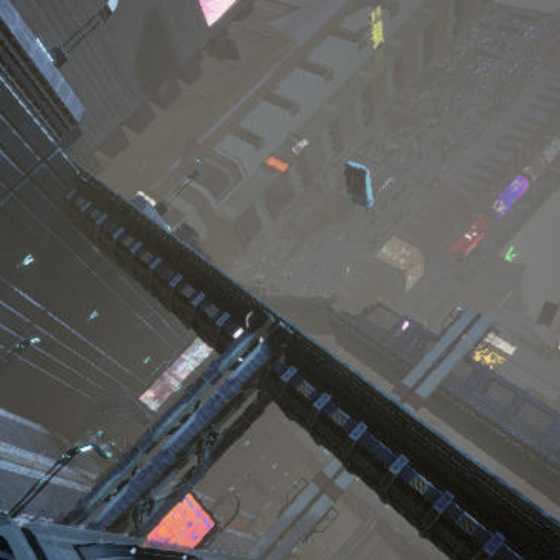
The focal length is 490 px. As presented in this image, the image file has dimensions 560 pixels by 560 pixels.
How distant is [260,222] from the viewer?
205 feet

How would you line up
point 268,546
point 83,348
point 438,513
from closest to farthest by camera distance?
point 438,513
point 83,348
point 268,546

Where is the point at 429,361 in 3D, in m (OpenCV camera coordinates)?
(11.16, 6.42, 38.01)

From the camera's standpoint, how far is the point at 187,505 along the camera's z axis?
4066cm

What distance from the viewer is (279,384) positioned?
14782 mm

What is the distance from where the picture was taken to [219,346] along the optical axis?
16.7 m

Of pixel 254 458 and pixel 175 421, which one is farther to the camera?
pixel 254 458

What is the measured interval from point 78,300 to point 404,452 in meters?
19.8

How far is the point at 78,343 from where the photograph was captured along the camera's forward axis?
89.3 feet

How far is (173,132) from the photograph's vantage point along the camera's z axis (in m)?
64.0

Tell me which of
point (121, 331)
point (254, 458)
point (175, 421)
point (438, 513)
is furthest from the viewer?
point (254, 458)

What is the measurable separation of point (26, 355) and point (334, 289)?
59.1m

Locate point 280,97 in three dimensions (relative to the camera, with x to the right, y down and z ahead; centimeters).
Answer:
(-26, -2164, 6245)

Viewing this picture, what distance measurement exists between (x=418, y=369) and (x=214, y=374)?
85.2ft

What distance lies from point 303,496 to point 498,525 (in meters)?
25.3

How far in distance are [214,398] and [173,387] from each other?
71.8ft

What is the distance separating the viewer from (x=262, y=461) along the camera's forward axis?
57.8m

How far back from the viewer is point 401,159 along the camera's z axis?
77.3 metres

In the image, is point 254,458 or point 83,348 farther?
point 254,458

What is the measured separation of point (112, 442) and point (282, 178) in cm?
3940

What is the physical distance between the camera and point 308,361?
14645 mm

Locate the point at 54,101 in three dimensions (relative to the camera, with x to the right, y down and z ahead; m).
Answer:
(-9.62, -7.45, 20.88)
